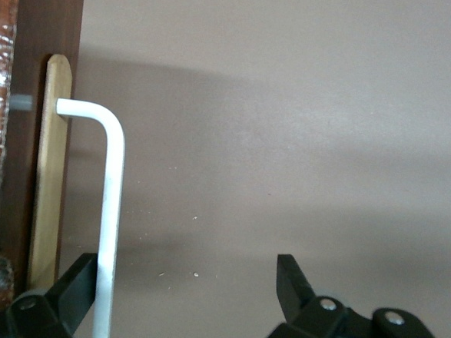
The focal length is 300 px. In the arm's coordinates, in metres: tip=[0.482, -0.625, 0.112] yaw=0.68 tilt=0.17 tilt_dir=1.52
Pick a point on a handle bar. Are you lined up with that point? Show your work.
Handle bar: pixel (110, 215)
Going straight down, the gripper lands at: (182, 227)
Error right in the image ≈ -0.037 m
Error up in the image ≈ 0.036 m
Image right, in the arm's axes = (cos(yaw), sin(yaw)) = (cos(0.68), sin(0.68)) = (0.778, 0.629)
Image up, in the arm's axes = (-sin(yaw), cos(yaw)) = (-0.629, 0.778)
Move = error right × image right + error up × image up = -0.037 × (0.778, 0.629) + 0.036 × (-0.629, 0.778) = (-0.051, 0.005) m
Target = tip + move = (0.482, -0.625) + (-0.051, 0.005) = (0.431, -0.620) m
Distance to move = √((-0.051)² + 0.005²) = 0.051 m
Lined up (within 0.02 m)? 0.051 ≥ 0.02, so no
